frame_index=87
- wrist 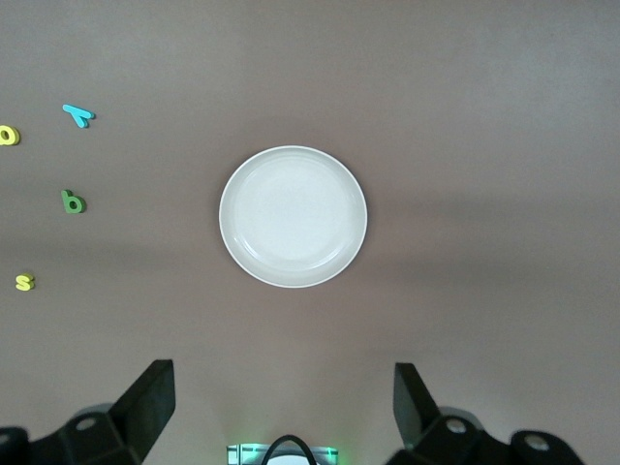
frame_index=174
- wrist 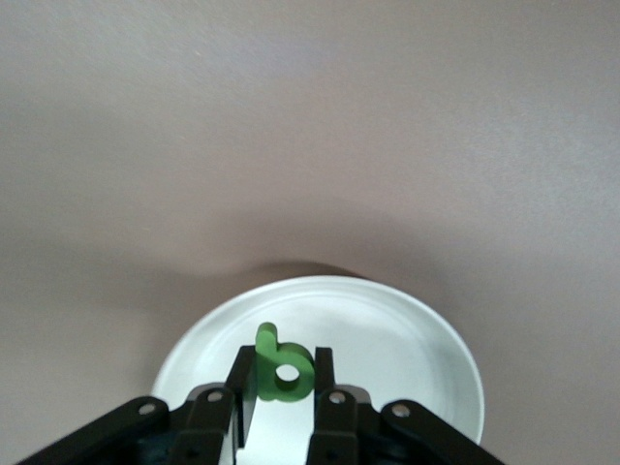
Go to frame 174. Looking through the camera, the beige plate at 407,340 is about 229mm away.
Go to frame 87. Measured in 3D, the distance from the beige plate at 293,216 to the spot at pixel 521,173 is 318mm.
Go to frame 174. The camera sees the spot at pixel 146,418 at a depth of 106mm.
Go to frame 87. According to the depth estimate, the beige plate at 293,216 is 521mm from the camera.
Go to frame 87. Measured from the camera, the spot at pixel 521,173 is 508mm away.
